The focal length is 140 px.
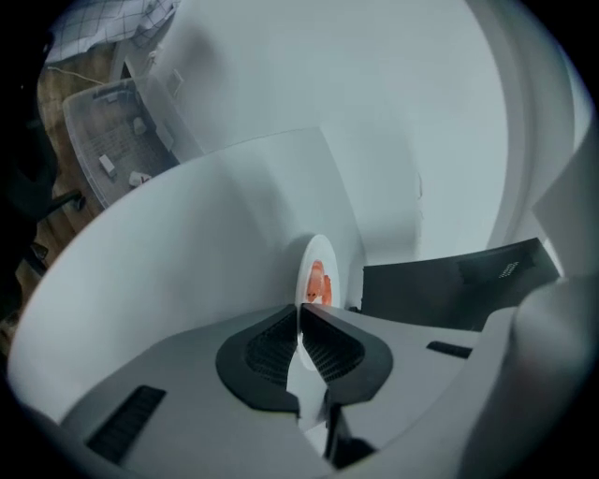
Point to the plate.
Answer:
[316, 272]

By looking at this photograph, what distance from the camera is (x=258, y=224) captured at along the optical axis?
11.3 centimetres

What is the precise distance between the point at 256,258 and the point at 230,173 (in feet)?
0.225

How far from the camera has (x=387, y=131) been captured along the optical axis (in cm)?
27.6

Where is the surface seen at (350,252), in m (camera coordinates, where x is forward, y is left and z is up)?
(0.335, -0.130, -0.037)

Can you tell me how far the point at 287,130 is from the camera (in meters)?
0.352

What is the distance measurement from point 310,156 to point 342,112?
208 mm

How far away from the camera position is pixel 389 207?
41.2 centimetres

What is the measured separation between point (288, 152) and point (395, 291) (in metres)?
0.288

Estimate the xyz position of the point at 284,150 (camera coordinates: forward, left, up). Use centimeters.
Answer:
(16.2, 1.6, 11.0)

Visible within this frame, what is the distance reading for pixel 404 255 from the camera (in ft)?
1.701

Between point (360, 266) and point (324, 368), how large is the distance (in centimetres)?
39.6

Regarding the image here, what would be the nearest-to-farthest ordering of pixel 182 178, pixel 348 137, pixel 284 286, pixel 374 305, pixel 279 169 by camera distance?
pixel 182 178 → pixel 284 286 → pixel 279 169 → pixel 374 305 → pixel 348 137

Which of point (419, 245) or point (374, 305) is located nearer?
point (374, 305)

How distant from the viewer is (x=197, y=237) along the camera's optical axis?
0.237 ft

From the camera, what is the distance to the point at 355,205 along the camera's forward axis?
45.0cm

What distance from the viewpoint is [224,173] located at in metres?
0.091

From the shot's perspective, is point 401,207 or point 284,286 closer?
point 284,286
